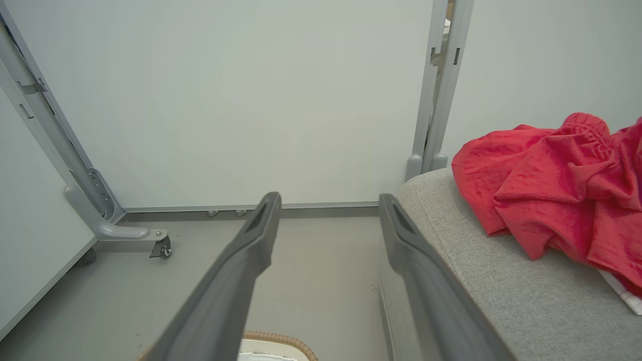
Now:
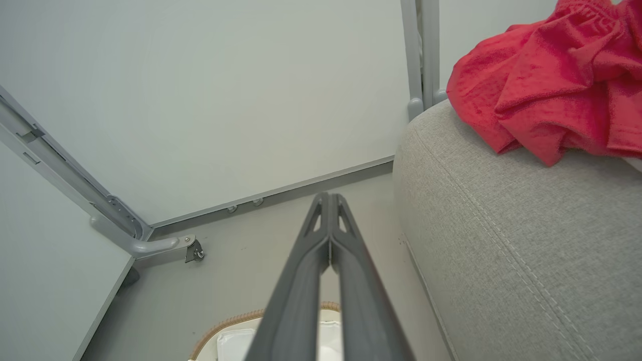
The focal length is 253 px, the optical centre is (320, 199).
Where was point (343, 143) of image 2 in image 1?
[341, 179]
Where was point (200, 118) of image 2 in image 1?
[210, 119]
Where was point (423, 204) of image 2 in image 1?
hidden
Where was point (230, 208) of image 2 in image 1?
[211, 212]
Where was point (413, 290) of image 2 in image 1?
[376, 340]
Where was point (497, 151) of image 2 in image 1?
[488, 233]
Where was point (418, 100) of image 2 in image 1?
[418, 157]
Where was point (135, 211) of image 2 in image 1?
[112, 190]
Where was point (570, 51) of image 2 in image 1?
[569, 165]
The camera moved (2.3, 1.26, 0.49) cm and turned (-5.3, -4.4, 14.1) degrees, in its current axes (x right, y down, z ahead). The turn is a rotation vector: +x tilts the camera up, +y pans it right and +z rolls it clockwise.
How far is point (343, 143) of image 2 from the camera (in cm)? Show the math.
Same point in image 1: (341, 179)
Lens distortion: small
Without the rotation = (341, 179) rotated by (5.3, 4.4, -14.1) degrees = (352, 148)
Disparity in x = 352 - 343 = 9 px, too small to triangulate
Depth by eye ~ 65.0 cm
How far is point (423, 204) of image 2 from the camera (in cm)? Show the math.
Same point in image 1: hidden, so can't triangulate
Depth by eye ~ 29.4 cm
